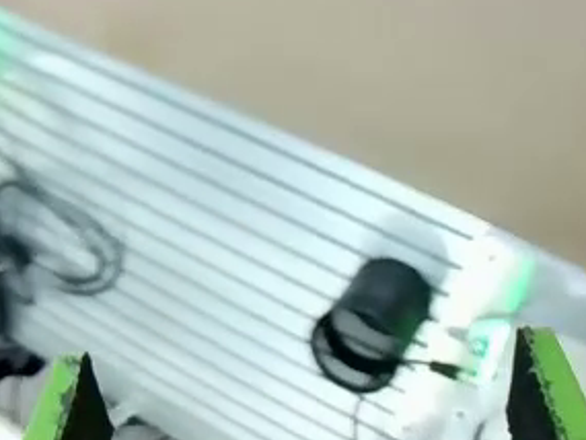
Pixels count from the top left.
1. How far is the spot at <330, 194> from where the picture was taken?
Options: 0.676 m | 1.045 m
0.676 m
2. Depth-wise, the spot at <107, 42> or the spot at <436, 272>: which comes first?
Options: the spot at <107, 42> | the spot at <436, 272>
the spot at <107, 42>
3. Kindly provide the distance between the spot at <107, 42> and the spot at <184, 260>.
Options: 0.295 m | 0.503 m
0.295 m
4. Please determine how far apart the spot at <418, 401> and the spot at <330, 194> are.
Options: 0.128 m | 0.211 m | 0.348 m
0.211 m
